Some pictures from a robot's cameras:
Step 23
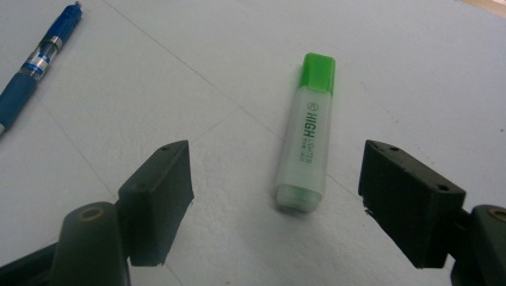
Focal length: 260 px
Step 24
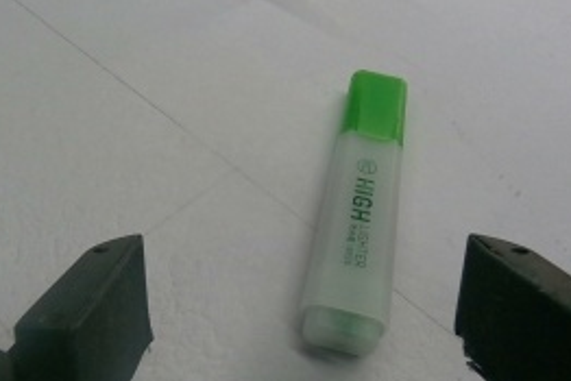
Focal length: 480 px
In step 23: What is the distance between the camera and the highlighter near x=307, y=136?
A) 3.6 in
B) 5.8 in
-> B
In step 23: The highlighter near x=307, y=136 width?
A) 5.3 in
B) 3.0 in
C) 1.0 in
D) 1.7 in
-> C
